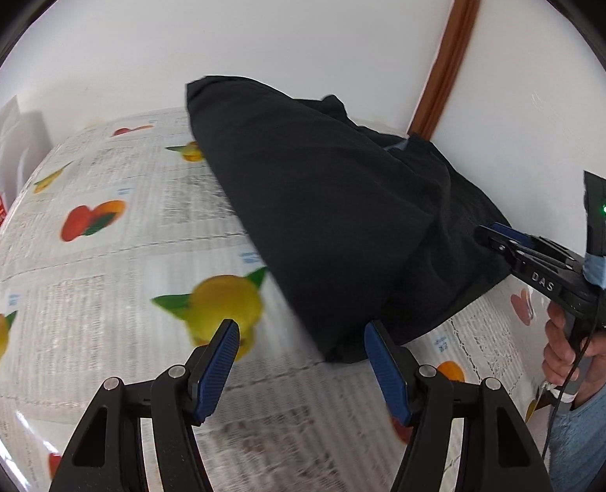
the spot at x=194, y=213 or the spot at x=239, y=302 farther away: spot at x=194, y=213
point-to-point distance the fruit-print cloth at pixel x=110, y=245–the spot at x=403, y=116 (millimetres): 767
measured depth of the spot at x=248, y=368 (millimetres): 113
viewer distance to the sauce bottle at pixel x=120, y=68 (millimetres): Sauce bottle not found
